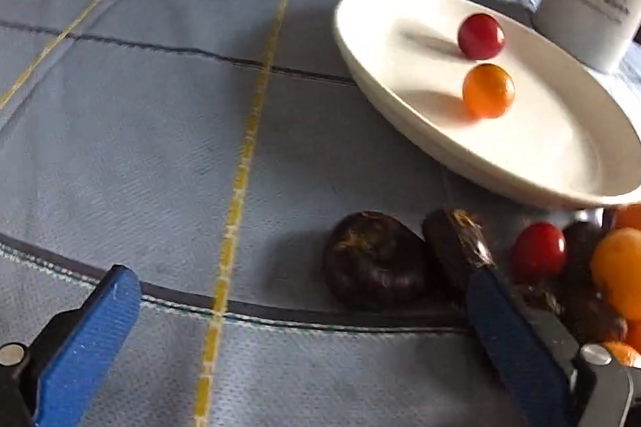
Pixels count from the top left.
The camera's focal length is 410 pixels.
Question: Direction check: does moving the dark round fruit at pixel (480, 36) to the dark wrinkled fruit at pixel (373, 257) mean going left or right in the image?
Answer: left

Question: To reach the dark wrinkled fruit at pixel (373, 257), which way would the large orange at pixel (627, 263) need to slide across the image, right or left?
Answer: left

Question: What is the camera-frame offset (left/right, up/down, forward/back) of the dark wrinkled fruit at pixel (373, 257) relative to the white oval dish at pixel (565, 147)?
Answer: left by 167 mm / down by 46 mm / back by 105 mm

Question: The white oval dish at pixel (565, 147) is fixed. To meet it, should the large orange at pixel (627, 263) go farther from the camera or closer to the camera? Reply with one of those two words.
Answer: farther

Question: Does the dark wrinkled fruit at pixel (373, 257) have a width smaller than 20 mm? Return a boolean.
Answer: false

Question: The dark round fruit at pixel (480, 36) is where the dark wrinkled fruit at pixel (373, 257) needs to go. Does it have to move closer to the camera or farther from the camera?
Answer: farther

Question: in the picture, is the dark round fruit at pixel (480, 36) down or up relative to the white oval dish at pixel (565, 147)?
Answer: up

